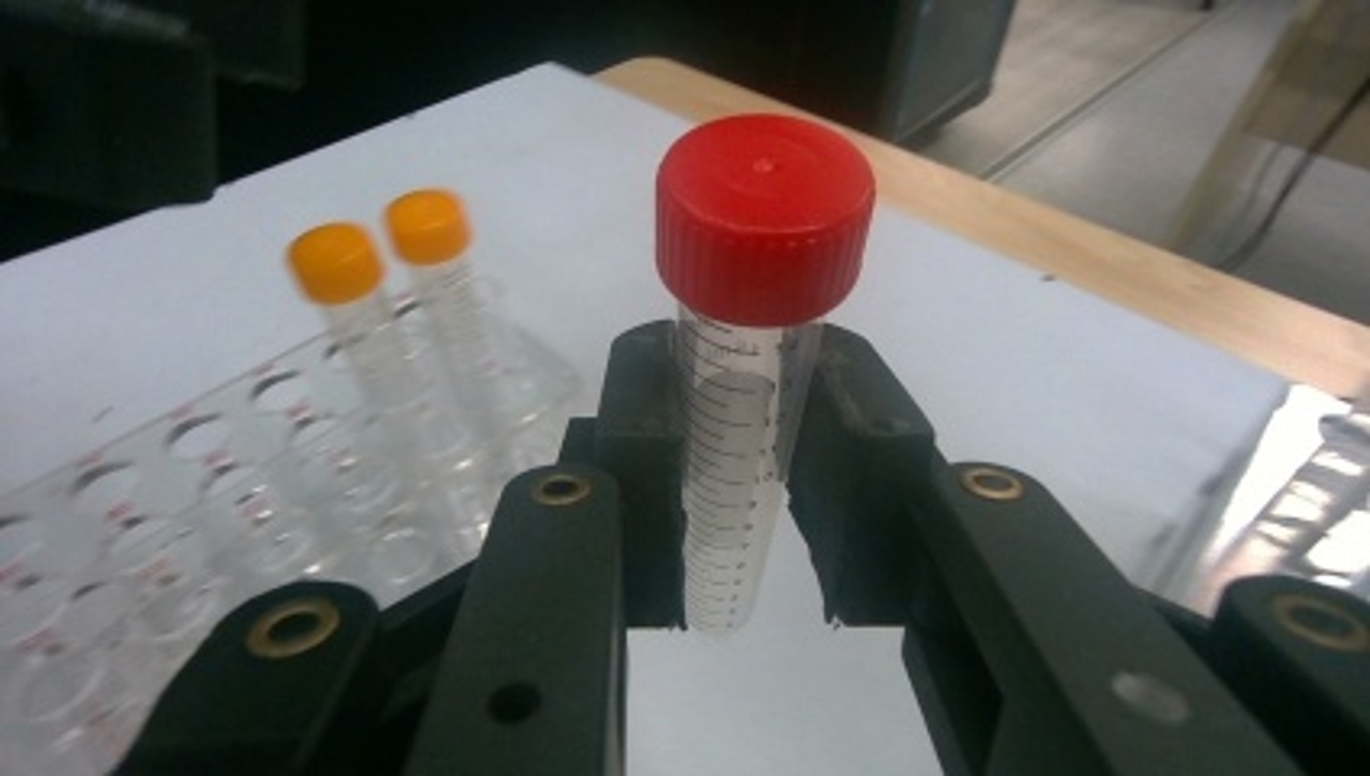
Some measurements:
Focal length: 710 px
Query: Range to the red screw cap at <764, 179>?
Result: Roughly 5.9 centimeters.
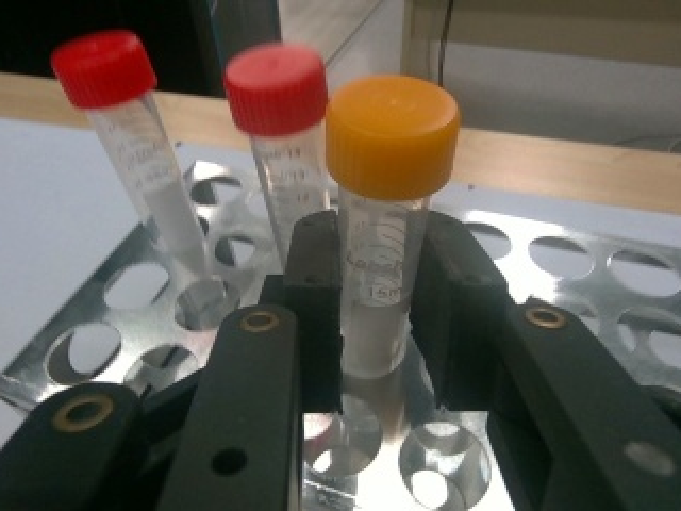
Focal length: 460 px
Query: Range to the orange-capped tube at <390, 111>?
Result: Roughly 6.1 centimeters.
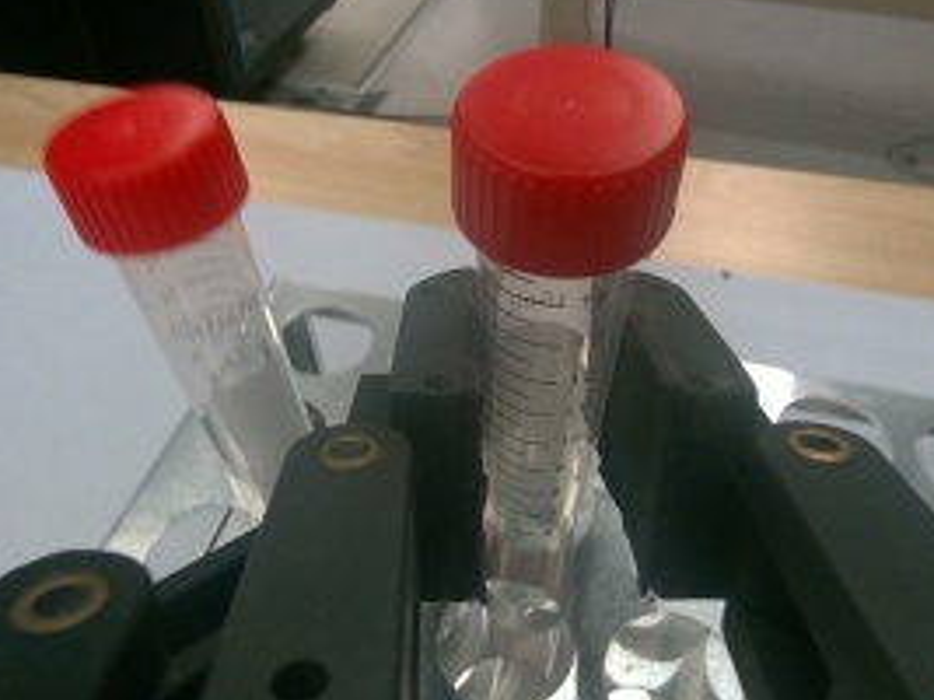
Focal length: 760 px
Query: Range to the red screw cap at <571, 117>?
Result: Roughly 5.7 centimeters.
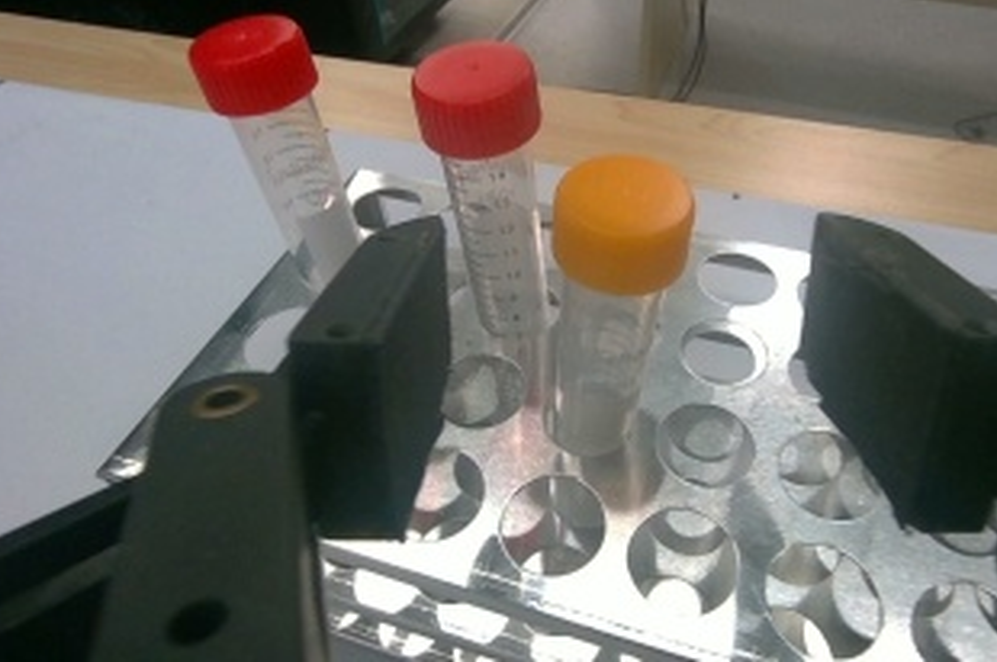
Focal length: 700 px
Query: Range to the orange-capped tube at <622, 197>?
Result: Roughly 10.1 centimeters.
